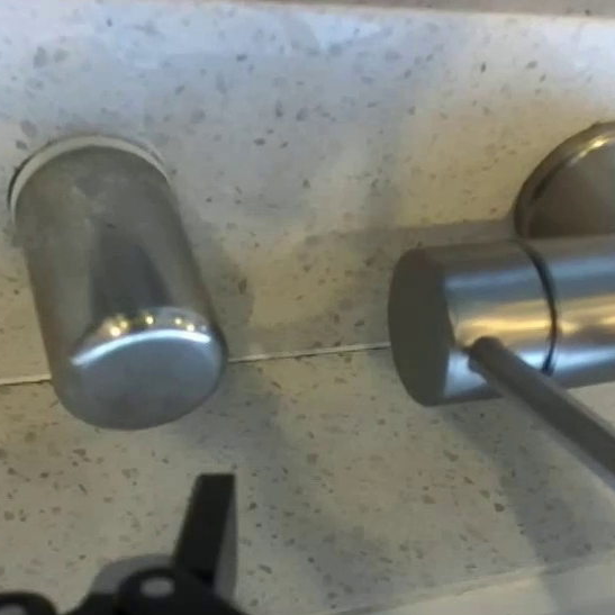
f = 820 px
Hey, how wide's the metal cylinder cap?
0.040 meters
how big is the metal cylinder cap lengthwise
0.079 meters
